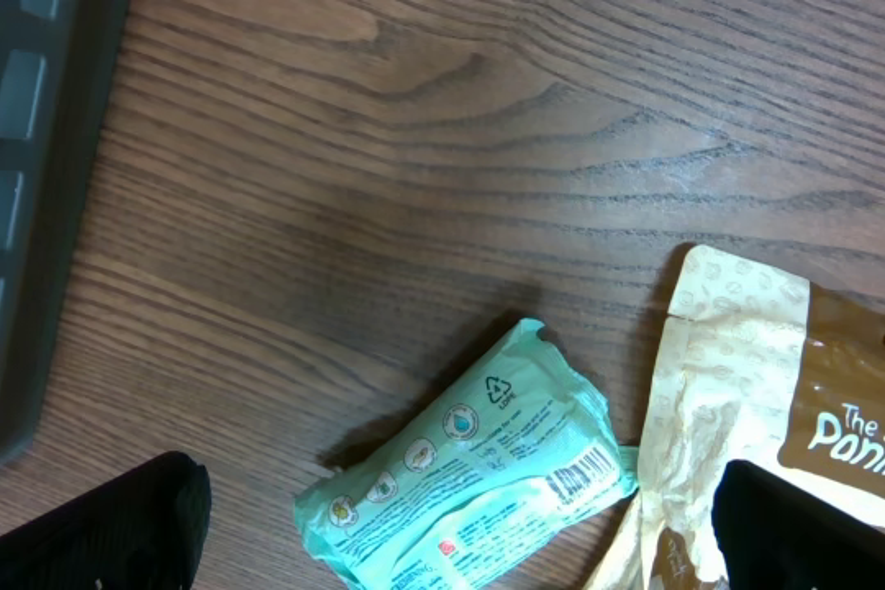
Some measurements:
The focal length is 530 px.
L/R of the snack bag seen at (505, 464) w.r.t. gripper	Right
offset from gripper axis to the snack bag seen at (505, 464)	Right by 2 centimeters and down by 7 centimeters
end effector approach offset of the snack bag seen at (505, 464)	8 centimeters
